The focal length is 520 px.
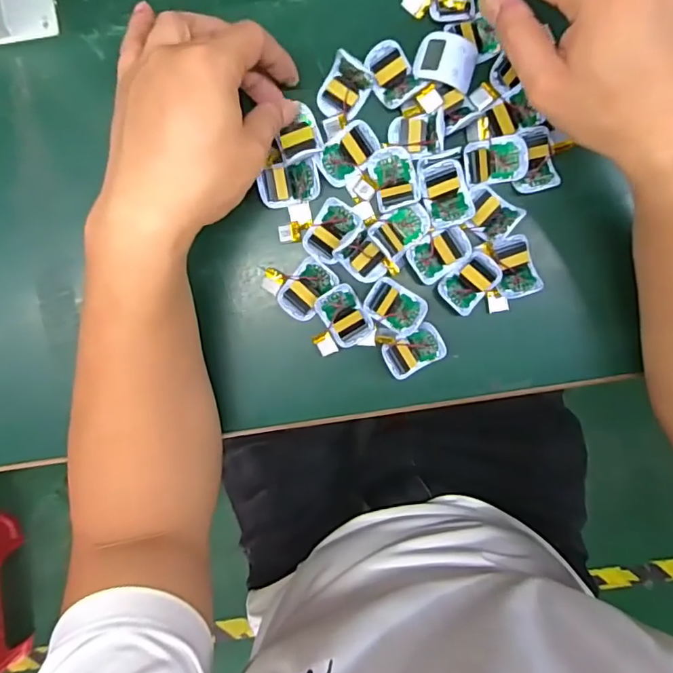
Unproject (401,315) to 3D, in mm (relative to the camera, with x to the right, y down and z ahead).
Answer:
(46, -15, 377)

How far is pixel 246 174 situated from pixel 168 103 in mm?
54

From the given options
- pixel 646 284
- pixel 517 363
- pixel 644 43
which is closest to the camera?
pixel 644 43

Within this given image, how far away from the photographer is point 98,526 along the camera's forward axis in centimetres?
33.0

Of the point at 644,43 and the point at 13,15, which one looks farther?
the point at 13,15

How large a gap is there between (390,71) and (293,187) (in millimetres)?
102

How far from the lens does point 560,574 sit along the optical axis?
42.1 centimetres

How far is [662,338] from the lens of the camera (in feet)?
1.137

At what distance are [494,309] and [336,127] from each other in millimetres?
169

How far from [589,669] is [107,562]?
27.8cm

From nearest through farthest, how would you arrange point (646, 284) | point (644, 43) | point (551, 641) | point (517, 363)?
1. point (644, 43)
2. point (551, 641)
3. point (646, 284)
4. point (517, 363)

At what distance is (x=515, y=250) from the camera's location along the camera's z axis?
1.207 ft

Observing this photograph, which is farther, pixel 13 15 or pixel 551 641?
pixel 13 15

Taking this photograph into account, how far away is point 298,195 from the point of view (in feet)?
1.215

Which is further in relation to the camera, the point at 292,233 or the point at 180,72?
the point at 292,233

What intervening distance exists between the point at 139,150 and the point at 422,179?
0.181 metres

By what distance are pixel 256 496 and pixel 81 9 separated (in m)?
0.440

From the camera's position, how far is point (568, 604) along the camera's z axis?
0.315 m

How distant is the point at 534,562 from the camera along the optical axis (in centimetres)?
41.1

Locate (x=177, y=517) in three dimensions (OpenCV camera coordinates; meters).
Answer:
(-0.105, 0.120, 0.348)

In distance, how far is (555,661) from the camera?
0.268 metres

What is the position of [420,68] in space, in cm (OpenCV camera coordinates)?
(5.6, -17.9, 35.0)

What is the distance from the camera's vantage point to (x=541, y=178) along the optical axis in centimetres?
36.3
